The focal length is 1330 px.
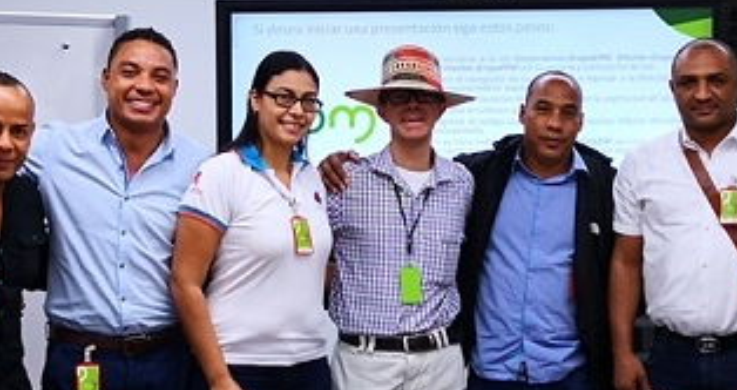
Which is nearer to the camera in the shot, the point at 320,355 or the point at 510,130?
the point at 320,355

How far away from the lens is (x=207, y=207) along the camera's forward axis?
11.8 ft

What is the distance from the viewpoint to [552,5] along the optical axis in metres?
5.59

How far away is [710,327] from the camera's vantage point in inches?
157

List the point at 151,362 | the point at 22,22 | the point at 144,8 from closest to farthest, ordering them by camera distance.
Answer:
the point at 151,362, the point at 22,22, the point at 144,8

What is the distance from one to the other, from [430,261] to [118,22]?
1.98 m

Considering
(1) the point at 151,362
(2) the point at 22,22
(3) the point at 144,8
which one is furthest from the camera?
(3) the point at 144,8

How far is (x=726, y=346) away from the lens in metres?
4.02

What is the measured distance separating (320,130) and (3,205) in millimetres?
2396

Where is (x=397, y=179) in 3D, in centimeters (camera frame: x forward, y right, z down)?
(395, 8, -4)

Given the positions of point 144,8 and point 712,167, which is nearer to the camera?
point 712,167

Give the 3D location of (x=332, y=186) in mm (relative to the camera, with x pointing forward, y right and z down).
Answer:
(3996, -110, -25)

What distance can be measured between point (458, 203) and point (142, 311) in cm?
103

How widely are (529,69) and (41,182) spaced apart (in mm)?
2599

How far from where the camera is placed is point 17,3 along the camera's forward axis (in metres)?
6.50

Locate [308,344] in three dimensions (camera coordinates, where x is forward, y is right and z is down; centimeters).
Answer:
(372, -17, 42)

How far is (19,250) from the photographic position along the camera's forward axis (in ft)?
11.5

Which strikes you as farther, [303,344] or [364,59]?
[364,59]

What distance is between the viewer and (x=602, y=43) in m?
5.67

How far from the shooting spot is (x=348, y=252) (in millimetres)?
3956

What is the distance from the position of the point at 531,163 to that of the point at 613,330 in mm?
565

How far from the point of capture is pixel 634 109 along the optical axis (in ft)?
18.8

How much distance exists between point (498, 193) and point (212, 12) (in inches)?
111
